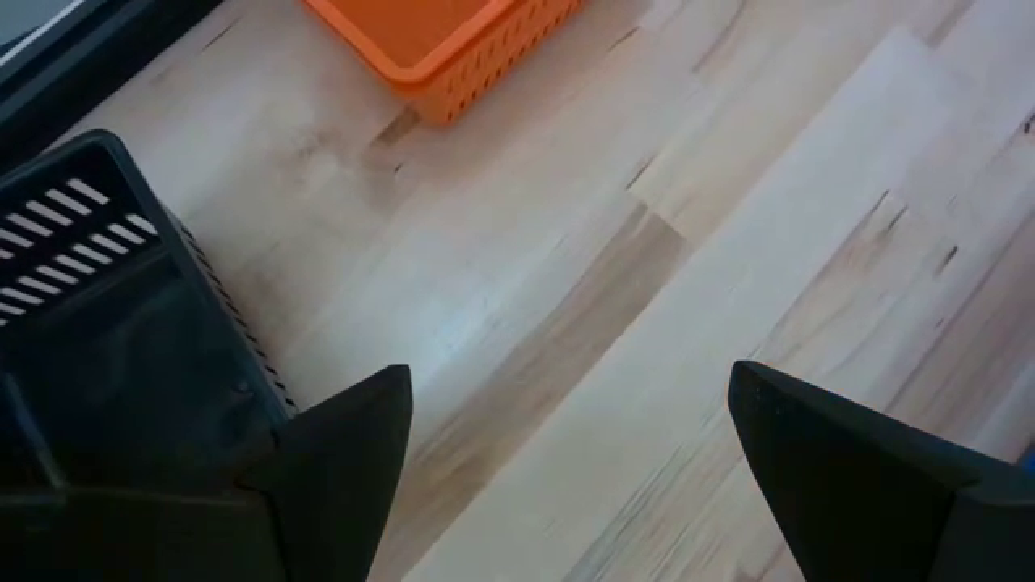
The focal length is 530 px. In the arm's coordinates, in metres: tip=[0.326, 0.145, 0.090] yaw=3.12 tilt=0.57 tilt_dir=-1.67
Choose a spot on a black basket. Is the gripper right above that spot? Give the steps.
Black basket: at (146, 398)
Spot straight below the gripper: (537, 401)
Gap right in the picture ≈ -0.149 m
Gap up in the picture ≈ 0.000 m
Picture right, in the arm's axes = (cos(yaw), sin(yaw)) = (cos(3.12), sin(3.12)) = (-1.000, 0.022)
Picture up, in the arm's axes = (-sin(yaw), cos(yaw)) = (-0.022, -1.000)
Move = gap right · picture right + gap up · picture up = -0.149 · (-1.000, 0.022) + 0.000 · (-0.022, -1.000) = (0.149, -0.003) m
New position = tip + move = (0.326, 0.145) + (0.149, -0.003) = (0.475, 0.142) m
Distance to move = √(0.149² + (-0.003)²) = 0.149 m
Lined up (within 0.02 m)? 0.149 ≥ 0.02, so no
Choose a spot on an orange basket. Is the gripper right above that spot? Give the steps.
Orange basket: at (390, 26)
Spot straight below the gripper: (537, 401)
Gap right in the picture ≈ -0.063 m
Gap up in the picture ≈ 0.158 m
Picture right, in the arm's axes = (cos(yaw), sin(yaw)) = (cos(3.12), sin(3.12)) = (-1.000, 0.022)
Picture up, in the arm's axes = (-sin(yaw), cos(yaw)) = (-0.022, -1.000)
Move = gap right · picture right + gap up · picture up = -0.063 · (-1.000, 0.022) + 0.158 · (-0.022, -1.000) = (0.060, -0.159) m
New position = tip + move = (0.326, 0.145) + (0.060, -0.159) = (0.386, -0.014) m
Distance to move = √(0.060² + (-0.159)²) = 0.170 m
Lined up (within 0.02 m)? 0.170 ≥ 0.02, so no
